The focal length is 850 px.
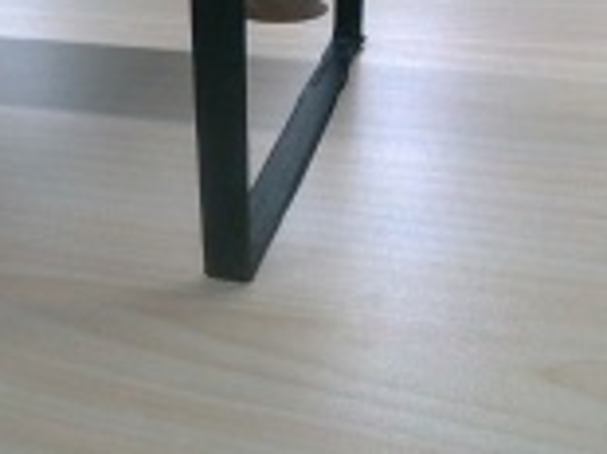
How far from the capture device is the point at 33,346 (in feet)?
0.818

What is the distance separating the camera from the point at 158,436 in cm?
22.2

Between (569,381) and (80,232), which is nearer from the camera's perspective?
(569,381)

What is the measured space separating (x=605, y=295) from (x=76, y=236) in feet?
0.588

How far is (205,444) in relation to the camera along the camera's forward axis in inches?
8.69

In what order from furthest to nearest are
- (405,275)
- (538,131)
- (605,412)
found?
1. (538,131)
2. (405,275)
3. (605,412)

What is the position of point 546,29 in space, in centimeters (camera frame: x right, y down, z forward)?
(14.3, -11.8, 51.8)

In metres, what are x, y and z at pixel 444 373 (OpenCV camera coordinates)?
(0.039, 0.041, 0.249)

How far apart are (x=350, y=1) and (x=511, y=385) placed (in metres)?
0.274

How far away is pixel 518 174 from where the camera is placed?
0.354 m

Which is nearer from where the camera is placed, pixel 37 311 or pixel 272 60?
pixel 37 311

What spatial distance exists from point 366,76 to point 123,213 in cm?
17.8

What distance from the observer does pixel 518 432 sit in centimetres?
23.1

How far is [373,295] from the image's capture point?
0.914 ft

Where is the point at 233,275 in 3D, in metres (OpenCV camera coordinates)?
(-0.024, 0.016, 0.281)

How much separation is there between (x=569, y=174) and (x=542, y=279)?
8.1cm

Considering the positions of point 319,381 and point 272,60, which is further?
point 272,60

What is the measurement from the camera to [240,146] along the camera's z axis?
0.861 ft

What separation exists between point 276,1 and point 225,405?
380 millimetres

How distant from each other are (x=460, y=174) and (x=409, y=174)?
21 millimetres

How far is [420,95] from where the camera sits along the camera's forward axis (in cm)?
42.2

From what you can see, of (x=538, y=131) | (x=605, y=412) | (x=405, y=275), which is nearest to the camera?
(x=605, y=412)

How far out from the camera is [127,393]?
235 mm
